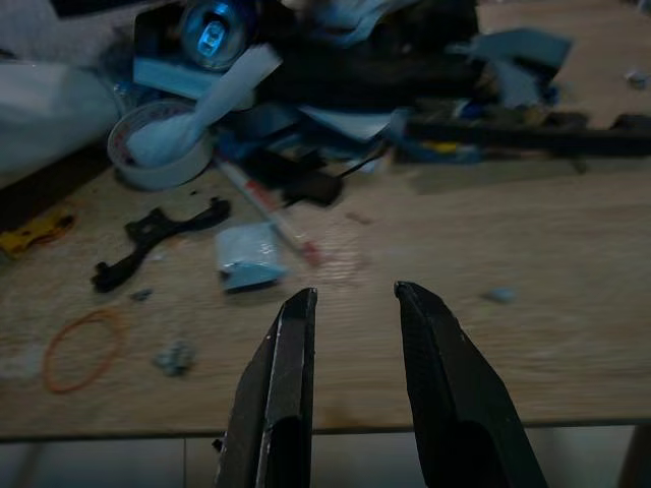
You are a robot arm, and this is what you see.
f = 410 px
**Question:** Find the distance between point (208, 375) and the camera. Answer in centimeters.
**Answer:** Approx. 20.6 cm

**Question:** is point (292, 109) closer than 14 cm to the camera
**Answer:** Nope

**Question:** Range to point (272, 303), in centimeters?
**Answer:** Approx. 23.8 cm

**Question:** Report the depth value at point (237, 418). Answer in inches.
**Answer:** Approx. 2.7 in

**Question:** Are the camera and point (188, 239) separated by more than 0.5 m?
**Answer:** Nope

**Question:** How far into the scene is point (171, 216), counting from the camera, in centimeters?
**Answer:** Approx. 30.6 cm

